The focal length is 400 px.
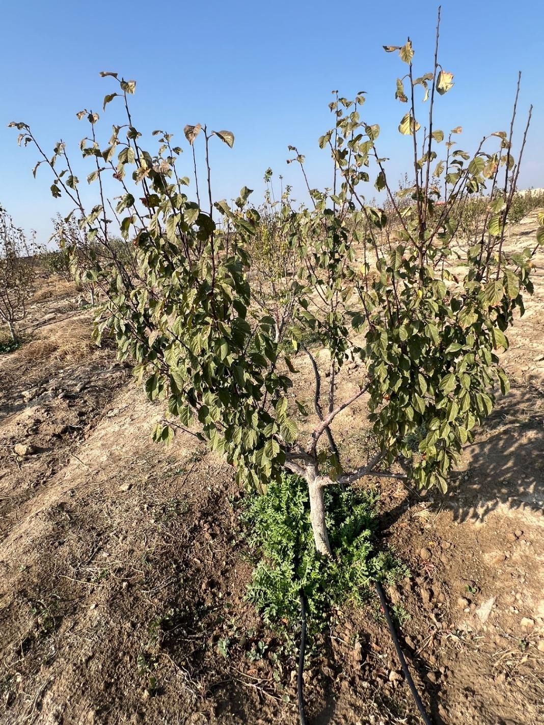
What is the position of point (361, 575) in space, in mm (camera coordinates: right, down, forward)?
(710, 1681, 3121)

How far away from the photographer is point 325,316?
2.87 m

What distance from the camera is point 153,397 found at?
2270 millimetres

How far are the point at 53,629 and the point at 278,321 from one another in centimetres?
420

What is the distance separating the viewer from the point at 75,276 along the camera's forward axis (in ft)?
7.64

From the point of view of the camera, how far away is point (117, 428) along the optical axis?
556 cm

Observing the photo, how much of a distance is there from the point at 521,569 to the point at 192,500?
9.32 feet

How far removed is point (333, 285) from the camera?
289 cm

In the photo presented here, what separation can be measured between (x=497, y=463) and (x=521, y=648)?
1.65m

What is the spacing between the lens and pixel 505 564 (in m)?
3.05

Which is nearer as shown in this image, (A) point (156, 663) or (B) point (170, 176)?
(B) point (170, 176)

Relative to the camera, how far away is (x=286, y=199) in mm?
4203

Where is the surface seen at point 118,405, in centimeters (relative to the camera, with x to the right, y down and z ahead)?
(-244, 68, 628)

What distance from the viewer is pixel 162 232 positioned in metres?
2.07

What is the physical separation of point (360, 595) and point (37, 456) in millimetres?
4360

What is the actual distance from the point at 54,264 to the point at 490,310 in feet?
63.1

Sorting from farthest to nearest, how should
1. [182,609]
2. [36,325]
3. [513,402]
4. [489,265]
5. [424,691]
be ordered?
[36,325] → [513,402] → [182,609] → [424,691] → [489,265]

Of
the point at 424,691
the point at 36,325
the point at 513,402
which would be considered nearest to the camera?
the point at 424,691

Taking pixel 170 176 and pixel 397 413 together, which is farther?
pixel 397 413

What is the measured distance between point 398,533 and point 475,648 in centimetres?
97

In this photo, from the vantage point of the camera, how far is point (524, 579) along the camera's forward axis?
9.59 ft

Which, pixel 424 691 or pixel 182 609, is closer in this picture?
pixel 424 691

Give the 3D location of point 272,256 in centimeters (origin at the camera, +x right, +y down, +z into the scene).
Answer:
(1, -225, 839)
